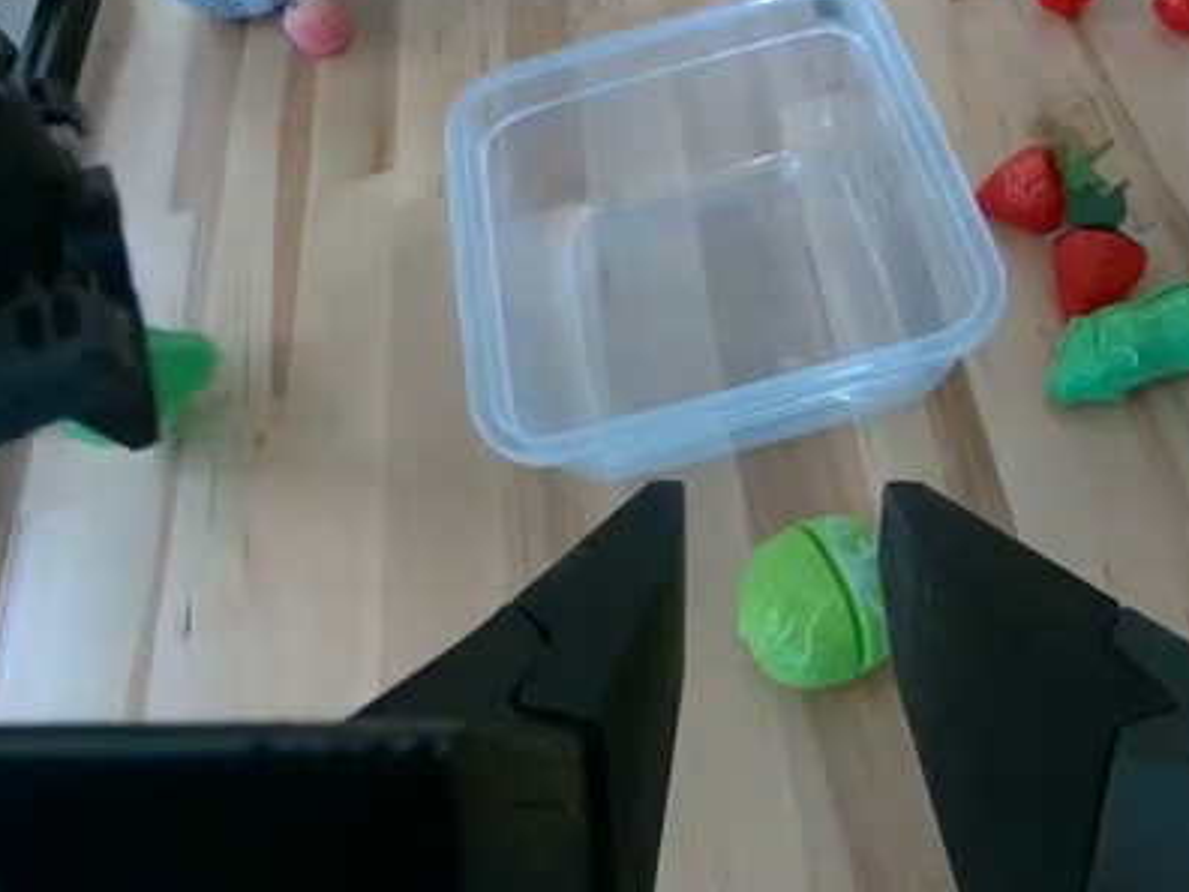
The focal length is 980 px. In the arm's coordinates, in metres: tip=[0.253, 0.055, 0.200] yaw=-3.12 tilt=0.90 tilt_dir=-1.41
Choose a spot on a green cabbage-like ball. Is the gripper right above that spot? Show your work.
Green cabbage-like ball: pixel (806, 602)
Going straight down, the gripper lands at: (881, 793)
Offset right in the picture ≈ -0.017 m
Offset up in the picture ≈ 0.049 m
Picture right, in the arm's axes = (cos(yaw), sin(yaw)) = (cos(-3.12), sin(-3.12)) = (-1.000, -0.022)
Picture up, in the arm's axes = (-sin(yaw), cos(yaw)) = (0.022, -1.000)
Move = offset right * picture right + offset up * picture up = -0.017 * (-1.000, -0.022) + 0.049 * (0.022, -1.000) = (0.018, -0.049) m
Target = tip + move = (0.253, 0.055) + (0.018, -0.049) = (0.271, 0.006) m
Length of the move = sqrt(0.018^2 + (-0.049)^2) = 0.052 m
Lined up (within 0.02 m)? 0.052 >= 0.02, so no
